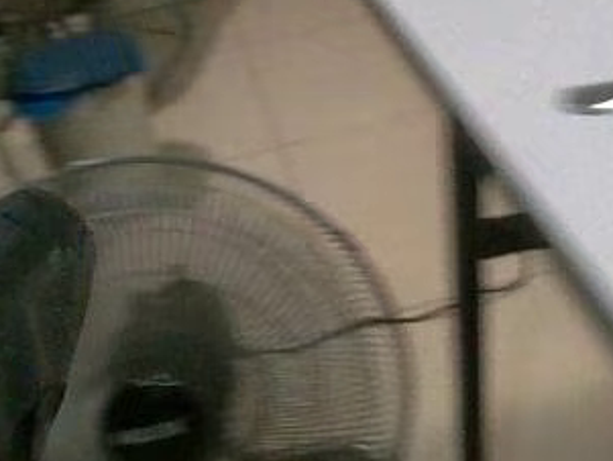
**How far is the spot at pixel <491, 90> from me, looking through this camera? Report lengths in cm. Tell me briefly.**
I'd say 36.8 cm.

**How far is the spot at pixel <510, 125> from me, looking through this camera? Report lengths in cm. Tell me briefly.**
I'd say 34.2 cm.

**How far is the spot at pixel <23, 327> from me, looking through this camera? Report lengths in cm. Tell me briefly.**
I'd say 8.0 cm.

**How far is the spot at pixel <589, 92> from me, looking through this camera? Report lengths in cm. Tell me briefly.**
I'd say 35.1 cm.

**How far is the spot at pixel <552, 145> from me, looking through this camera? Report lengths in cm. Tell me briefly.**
I'd say 32.4 cm.

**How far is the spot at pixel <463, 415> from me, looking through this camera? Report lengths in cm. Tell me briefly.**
I'd say 75.7 cm.

